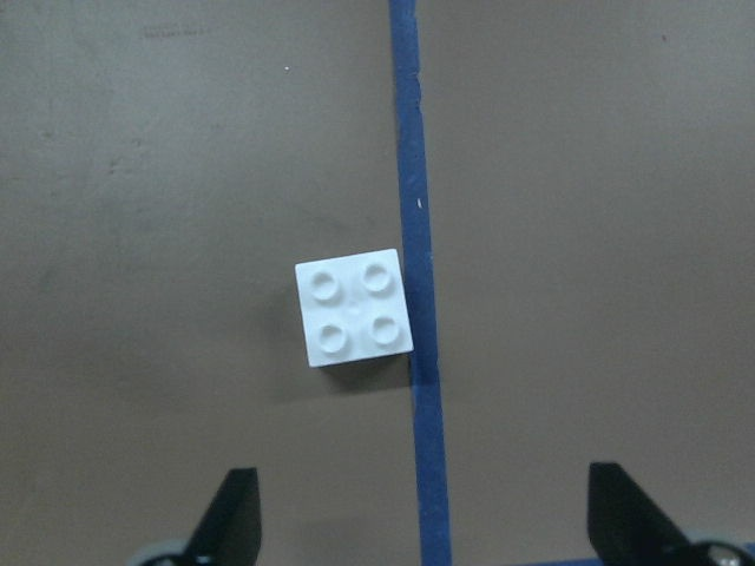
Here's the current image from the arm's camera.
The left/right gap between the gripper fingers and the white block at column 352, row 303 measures 0.02m to the left.
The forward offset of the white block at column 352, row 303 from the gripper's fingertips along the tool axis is 0.01m.
